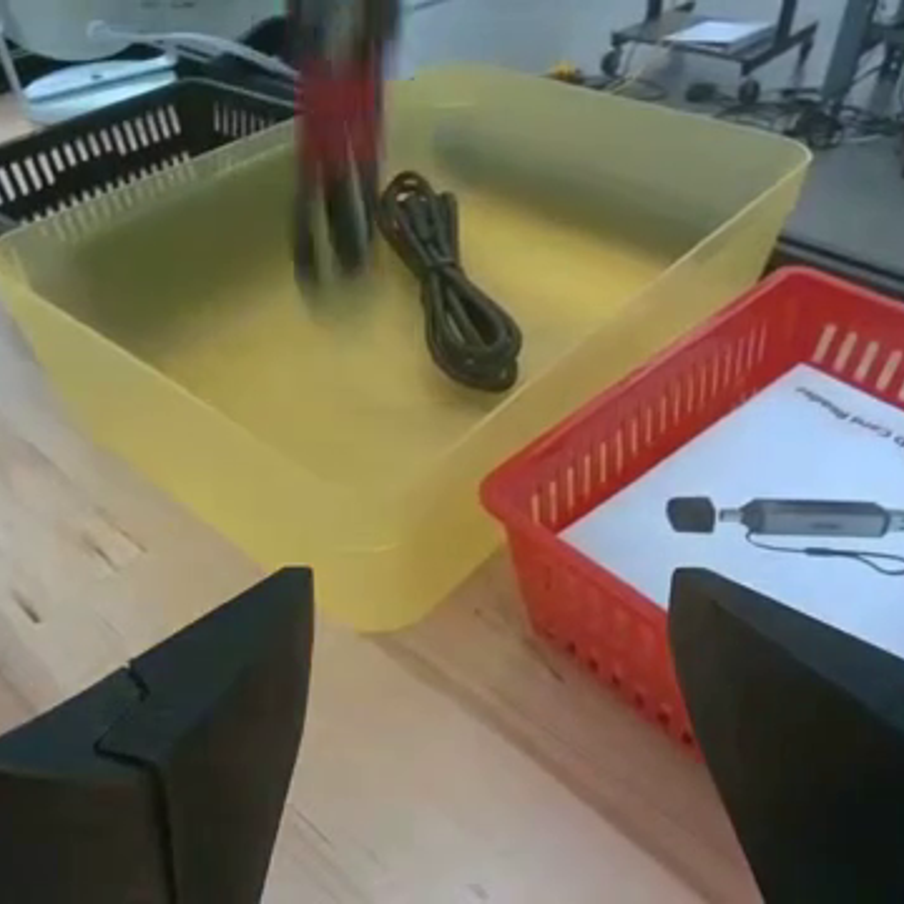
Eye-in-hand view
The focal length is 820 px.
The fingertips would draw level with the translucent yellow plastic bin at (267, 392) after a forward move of twenty-one centimetres.
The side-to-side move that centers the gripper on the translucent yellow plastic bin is seven centimetres left.
